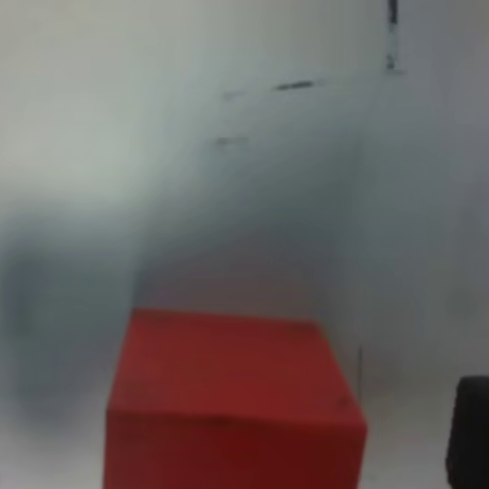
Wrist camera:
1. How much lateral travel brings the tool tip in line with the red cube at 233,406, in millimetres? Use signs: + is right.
3
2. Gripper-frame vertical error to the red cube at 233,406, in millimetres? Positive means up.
13
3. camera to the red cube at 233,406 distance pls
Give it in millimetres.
102
